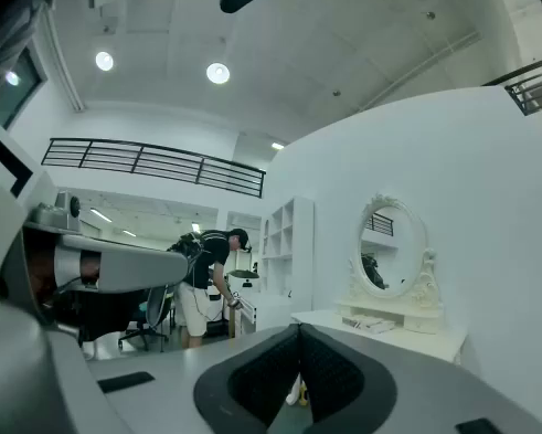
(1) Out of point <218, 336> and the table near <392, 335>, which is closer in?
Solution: The table near <392, 335>
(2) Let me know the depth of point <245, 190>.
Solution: 423 centimeters
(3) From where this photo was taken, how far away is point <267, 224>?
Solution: 251 centimeters
